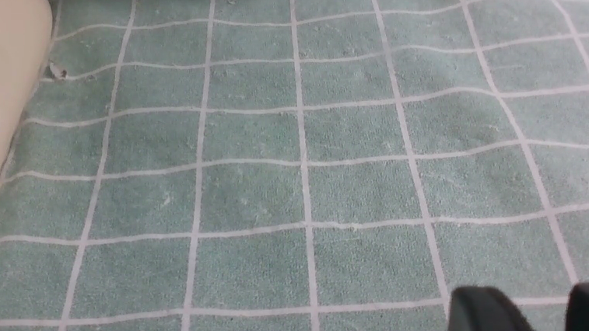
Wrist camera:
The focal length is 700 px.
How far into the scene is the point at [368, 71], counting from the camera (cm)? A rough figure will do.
roughly 37 cm

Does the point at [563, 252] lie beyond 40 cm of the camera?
no

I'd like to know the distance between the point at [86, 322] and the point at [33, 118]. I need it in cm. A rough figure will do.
roughly 14 cm

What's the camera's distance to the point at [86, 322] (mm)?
roughly 265 mm

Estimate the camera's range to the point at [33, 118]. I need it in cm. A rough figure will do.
roughly 36 cm

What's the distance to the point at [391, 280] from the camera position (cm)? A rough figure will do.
roughly 27 cm

